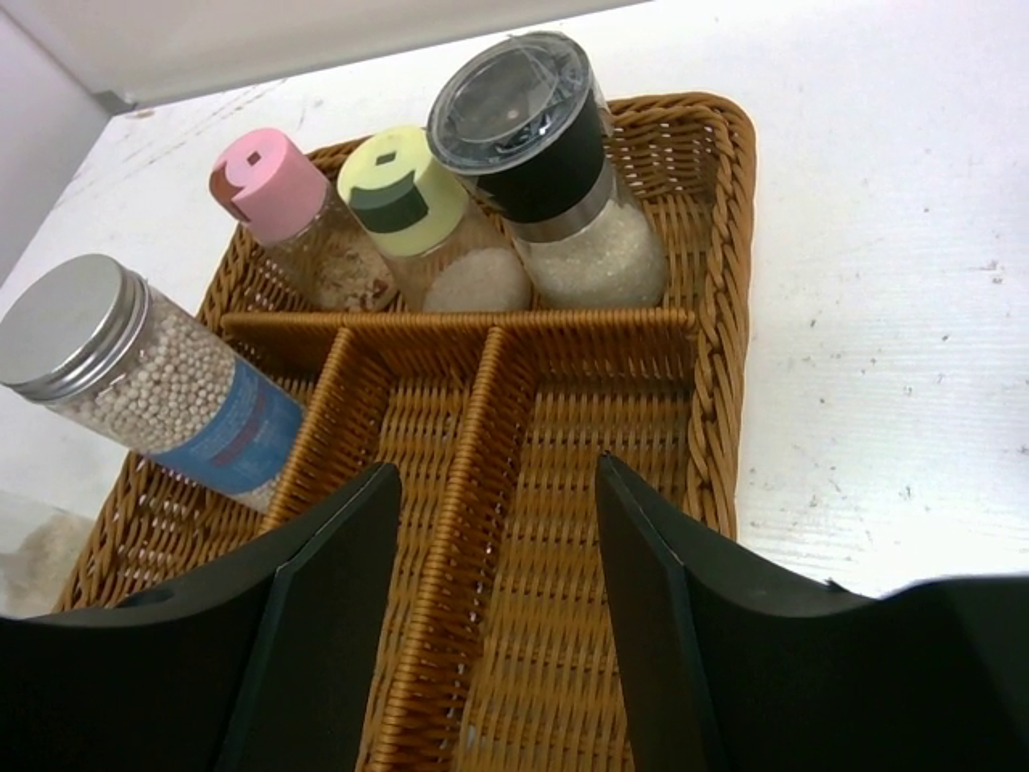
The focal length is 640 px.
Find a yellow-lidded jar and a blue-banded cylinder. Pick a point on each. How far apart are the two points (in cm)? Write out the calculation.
Yellow-lidded jar: pixel (402, 188), depth ≈ 25.5 cm
Blue-banded cylinder: pixel (145, 386), depth ≈ 23.2 cm
Offset in the image plane ≈ 12.2 cm
Depth offset = 25.5 - 23.2 = 2.3 cm
Total distance = √(offset in the image plane² + depth offset²) = √(12.2² + 2.3²) = 12.4 cm
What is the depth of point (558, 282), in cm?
28.2
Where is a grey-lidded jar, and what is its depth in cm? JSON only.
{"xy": [523, 113], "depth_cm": 21.2}
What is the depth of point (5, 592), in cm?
34.7
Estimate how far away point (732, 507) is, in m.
0.208
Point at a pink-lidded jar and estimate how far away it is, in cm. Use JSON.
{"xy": [270, 185], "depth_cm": 29.7}
